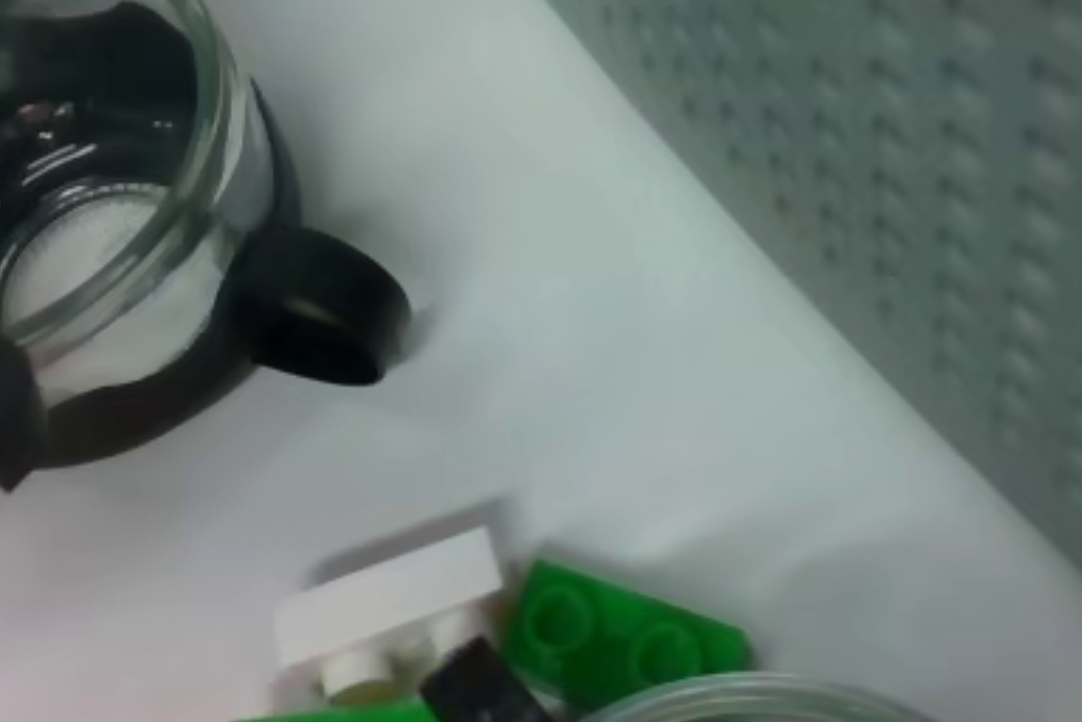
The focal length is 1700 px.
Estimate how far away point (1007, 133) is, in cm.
15.4
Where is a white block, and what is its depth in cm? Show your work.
Position in the image: (381, 599)
Endpoints: (277, 638), (497, 559)
Size in pixels = √((497 - 277)² + (638 - 559)²) = 234 px
Physical size ≈ 3.1 cm
Distance = focal length · physical size / size in pixels = 1700 · 3.1 / 234 = 22.5 cm
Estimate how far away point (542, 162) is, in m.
0.277
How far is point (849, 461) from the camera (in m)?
0.245
